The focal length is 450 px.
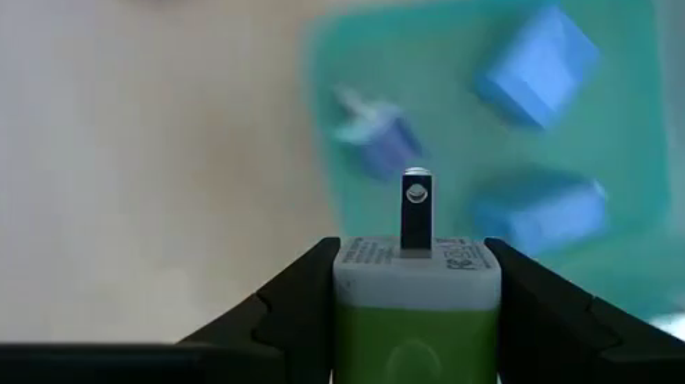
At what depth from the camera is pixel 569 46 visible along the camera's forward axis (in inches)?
9.52

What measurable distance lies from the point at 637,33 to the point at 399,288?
30.4 centimetres

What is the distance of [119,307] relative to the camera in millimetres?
234

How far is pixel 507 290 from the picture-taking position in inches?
3.21

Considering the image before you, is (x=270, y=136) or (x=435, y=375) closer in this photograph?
(x=435, y=375)

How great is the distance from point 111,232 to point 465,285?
203mm

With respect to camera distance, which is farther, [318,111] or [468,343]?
[318,111]

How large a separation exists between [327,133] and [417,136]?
5.3cm

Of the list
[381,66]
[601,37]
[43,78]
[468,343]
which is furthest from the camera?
[601,37]

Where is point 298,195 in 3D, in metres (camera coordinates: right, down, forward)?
(-0.024, 0.002, 0.247)

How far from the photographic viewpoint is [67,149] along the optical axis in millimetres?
217

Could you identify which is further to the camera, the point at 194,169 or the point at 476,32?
the point at 476,32

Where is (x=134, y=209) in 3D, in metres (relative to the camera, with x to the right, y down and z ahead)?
(-0.103, 0.008, 0.228)

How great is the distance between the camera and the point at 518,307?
78 mm

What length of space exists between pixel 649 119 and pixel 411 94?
179 mm

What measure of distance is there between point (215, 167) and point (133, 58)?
6.5 centimetres

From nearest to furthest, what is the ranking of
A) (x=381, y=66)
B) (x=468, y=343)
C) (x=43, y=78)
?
1. (x=468, y=343)
2. (x=43, y=78)
3. (x=381, y=66)

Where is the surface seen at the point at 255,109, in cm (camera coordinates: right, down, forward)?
(-4.5, -4.3, 23.5)

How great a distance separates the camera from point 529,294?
74 mm

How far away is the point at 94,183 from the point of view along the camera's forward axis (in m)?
0.22

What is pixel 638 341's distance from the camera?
0.193ft

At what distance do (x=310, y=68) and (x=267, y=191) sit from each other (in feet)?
0.23

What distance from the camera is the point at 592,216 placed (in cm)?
24.5
